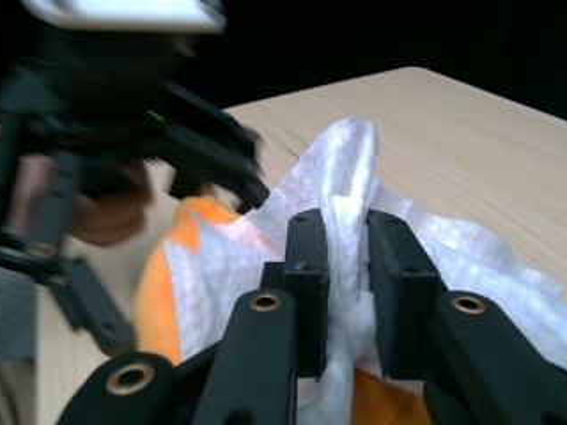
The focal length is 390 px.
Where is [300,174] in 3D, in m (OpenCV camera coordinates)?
(0.006, -0.013, 0.132)

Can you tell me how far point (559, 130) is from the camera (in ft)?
1.490

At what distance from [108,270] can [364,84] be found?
1.573ft

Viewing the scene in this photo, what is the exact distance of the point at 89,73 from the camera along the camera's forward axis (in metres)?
0.158

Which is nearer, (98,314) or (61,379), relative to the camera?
(98,314)

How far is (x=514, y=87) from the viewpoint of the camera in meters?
1.412

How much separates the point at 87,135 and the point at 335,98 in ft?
1.503

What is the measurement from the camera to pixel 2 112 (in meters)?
0.160

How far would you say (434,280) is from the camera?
0.069m

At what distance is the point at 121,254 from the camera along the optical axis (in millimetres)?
328

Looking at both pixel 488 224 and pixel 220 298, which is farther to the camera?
pixel 488 224

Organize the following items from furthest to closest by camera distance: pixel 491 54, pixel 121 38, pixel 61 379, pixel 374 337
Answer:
pixel 491 54 → pixel 61 379 → pixel 121 38 → pixel 374 337

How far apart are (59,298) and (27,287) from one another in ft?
4.243

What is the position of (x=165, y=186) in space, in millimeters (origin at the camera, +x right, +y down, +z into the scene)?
(-121, -27, 408)

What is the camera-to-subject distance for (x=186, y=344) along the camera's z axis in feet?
0.335

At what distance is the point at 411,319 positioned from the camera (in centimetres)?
7.1

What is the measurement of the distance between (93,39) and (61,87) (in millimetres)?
28

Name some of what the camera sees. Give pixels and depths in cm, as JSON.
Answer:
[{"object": "bunched white wipe", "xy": [348, 213], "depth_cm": 10.2}]
